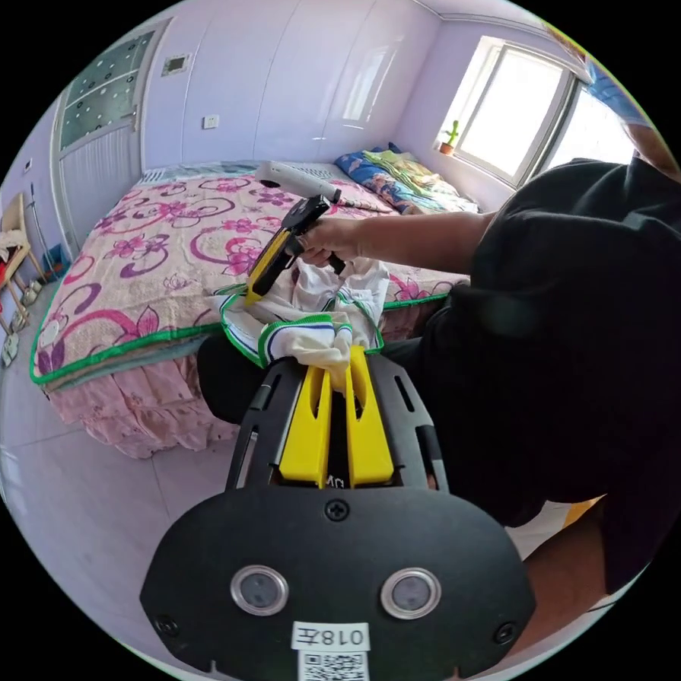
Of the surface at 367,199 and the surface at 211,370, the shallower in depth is the surface at 211,370.
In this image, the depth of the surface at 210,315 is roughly 408 mm.
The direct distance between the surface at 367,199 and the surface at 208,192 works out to 902 mm.
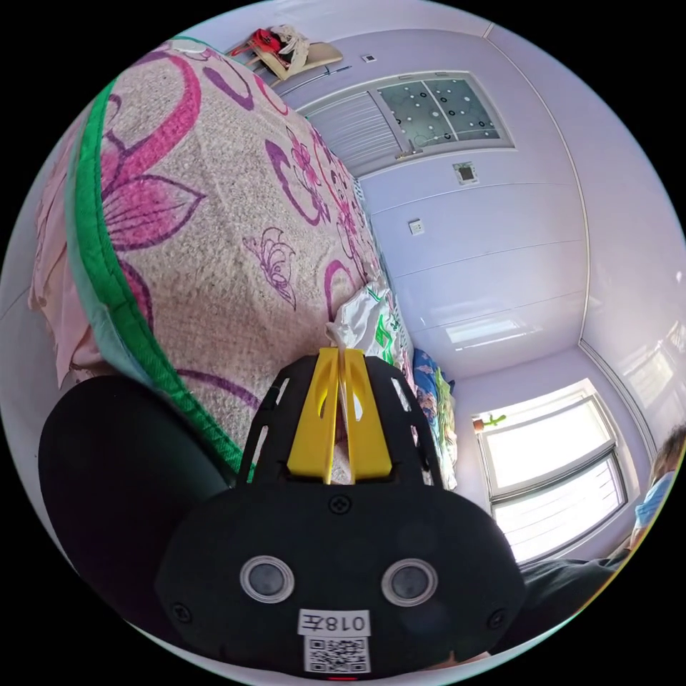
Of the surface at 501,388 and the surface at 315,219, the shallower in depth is the surface at 315,219.
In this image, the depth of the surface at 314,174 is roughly 358 mm.
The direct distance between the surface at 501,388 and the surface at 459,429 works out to 804 mm.
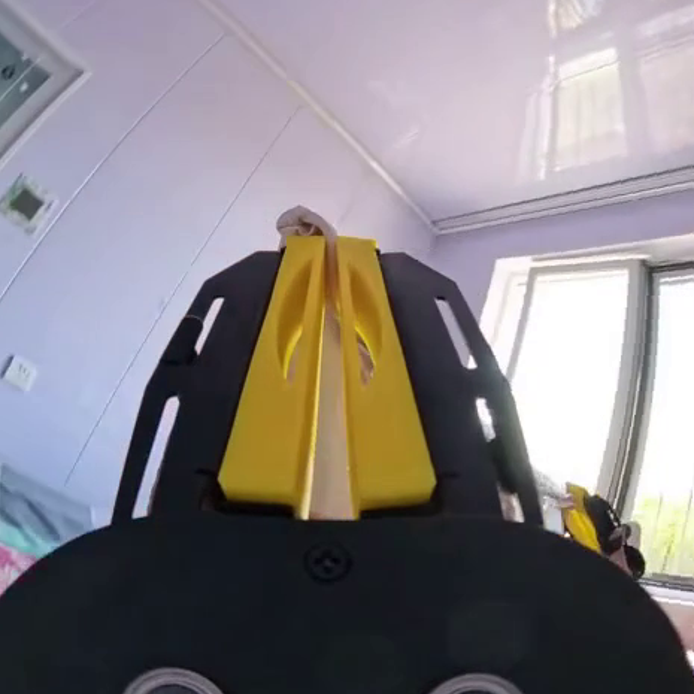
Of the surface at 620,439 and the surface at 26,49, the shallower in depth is the surface at 26,49.
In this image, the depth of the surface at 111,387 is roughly 1799 mm.
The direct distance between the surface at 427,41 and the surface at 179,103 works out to 1319 mm.
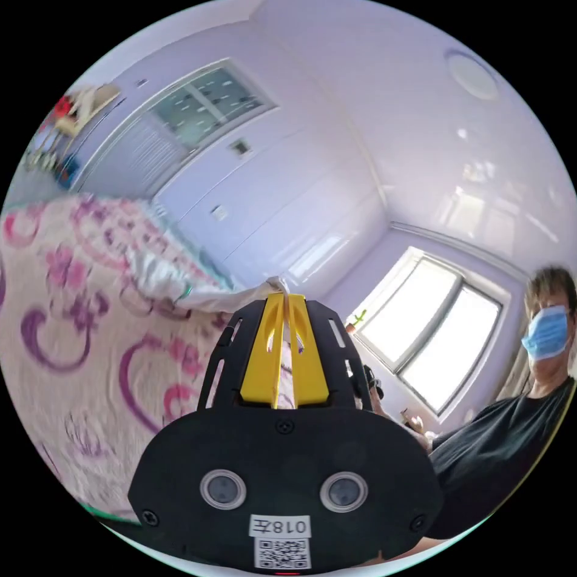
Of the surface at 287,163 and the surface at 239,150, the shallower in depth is the surface at 239,150.
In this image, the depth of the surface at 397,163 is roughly 1645 mm.
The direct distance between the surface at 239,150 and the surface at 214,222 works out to 803 mm.
